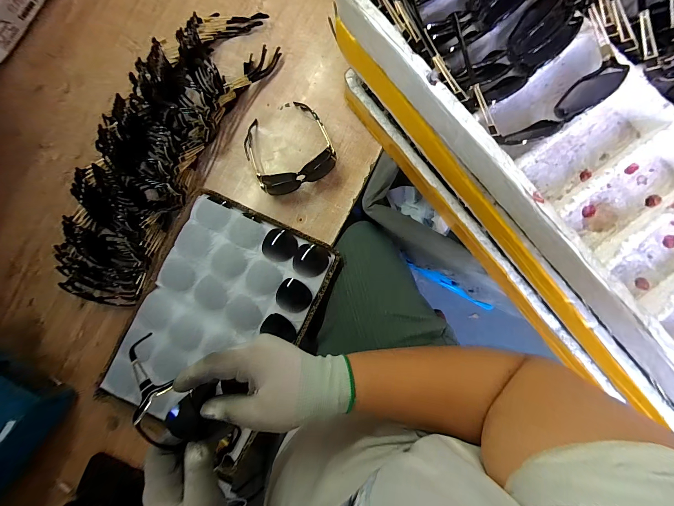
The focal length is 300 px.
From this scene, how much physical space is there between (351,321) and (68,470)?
1.829 ft

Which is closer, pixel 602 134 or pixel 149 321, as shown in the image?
pixel 602 134

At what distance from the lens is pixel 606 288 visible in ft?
0.94

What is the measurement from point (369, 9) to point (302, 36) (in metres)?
0.33

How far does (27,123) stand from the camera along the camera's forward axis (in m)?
0.63

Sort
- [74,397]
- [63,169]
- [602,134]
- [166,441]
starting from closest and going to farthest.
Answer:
[166,441], [602,134], [74,397], [63,169]

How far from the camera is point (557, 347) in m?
0.48

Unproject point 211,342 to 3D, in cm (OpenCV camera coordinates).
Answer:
(-21.3, 15.1, 50.6)

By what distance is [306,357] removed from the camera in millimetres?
302

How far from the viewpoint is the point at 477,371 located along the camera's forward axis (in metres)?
0.30

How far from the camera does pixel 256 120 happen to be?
0.58m

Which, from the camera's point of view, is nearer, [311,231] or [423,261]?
[311,231]

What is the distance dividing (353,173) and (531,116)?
0.29 metres

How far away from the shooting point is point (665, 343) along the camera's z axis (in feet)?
0.90

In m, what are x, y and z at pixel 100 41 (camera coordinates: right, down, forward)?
(-0.484, -0.431, 0.611)

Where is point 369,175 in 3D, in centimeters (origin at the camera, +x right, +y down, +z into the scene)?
(6.0, -14.6, 56.1)

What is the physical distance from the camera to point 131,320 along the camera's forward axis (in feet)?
1.70

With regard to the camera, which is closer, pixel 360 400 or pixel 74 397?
pixel 360 400

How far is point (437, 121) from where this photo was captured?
0.34m

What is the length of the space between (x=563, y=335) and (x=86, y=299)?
31.93 inches

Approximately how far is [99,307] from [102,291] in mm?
30

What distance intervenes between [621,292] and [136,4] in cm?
94.3

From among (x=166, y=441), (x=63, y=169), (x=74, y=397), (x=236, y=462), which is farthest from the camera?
(x=63, y=169)
